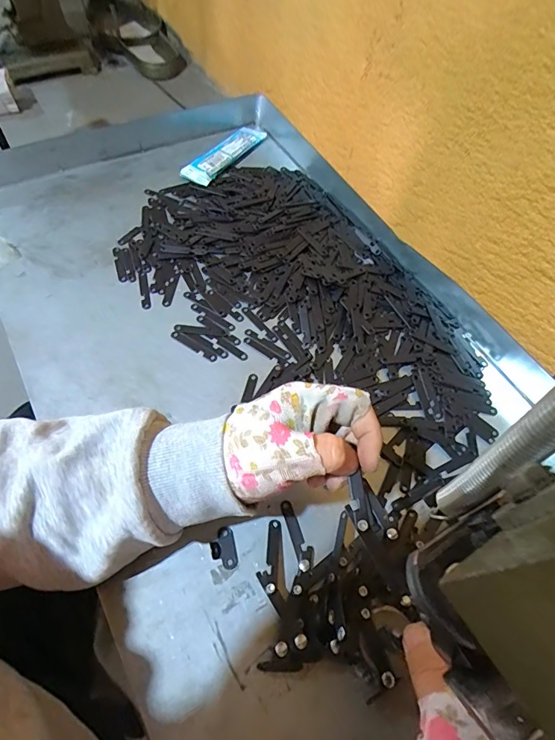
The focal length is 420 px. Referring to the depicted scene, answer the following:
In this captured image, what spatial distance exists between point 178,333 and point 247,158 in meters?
0.294

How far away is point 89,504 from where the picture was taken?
0.844 feet

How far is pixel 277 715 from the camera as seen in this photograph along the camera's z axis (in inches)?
10.39

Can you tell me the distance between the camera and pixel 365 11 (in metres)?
1.270

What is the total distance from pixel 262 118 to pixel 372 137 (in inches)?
39.48

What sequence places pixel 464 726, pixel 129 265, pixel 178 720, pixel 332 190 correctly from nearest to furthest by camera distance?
pixel 464 726, pixel 178 720, pixel 129 265, pixel 332 190

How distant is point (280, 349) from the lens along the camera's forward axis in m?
0.407

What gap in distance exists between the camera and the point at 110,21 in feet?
6.887

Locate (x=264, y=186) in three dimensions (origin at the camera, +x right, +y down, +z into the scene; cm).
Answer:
(-1.6, -22.7, 52.3)

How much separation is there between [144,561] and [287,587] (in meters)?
0.103

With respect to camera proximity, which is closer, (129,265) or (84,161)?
(129,265)

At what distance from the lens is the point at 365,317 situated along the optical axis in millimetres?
422

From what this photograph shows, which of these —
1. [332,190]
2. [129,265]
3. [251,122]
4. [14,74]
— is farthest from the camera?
[14,74]

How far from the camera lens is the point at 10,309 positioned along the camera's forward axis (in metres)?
0.404

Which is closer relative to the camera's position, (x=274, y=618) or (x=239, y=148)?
(x=274, y=618)

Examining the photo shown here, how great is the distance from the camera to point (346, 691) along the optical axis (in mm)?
273

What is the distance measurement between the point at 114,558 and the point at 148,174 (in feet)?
1.514

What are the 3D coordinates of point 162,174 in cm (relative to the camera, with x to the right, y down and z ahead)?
(-14.8, -25.3, 54.6)

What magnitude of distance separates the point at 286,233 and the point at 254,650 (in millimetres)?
396

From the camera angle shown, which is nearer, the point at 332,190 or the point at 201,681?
the point at 201,681

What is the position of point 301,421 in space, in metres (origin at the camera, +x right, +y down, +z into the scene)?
(0.015, 0.031, 0.257)

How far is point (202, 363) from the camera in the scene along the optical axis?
39.3 centimetres

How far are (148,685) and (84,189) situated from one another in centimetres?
50.9
